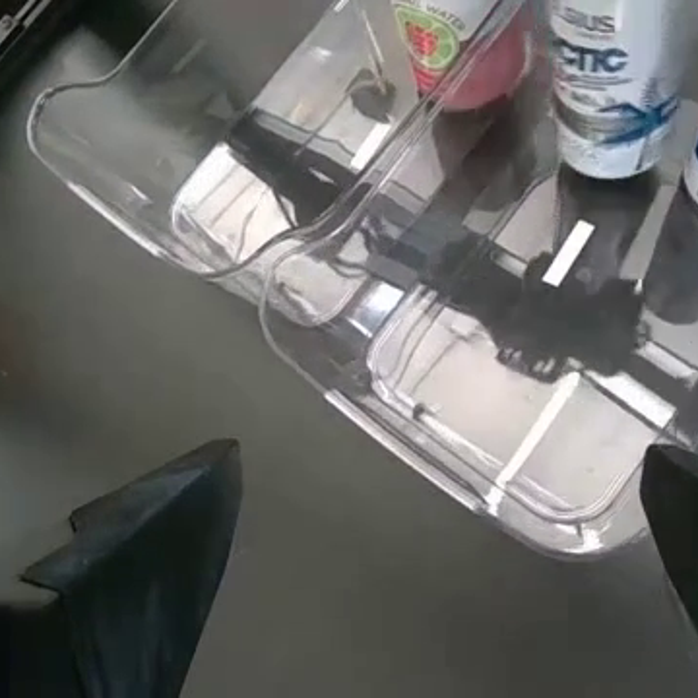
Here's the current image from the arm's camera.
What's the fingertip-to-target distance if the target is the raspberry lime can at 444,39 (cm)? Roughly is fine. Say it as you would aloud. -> Twenty-seven centimetres
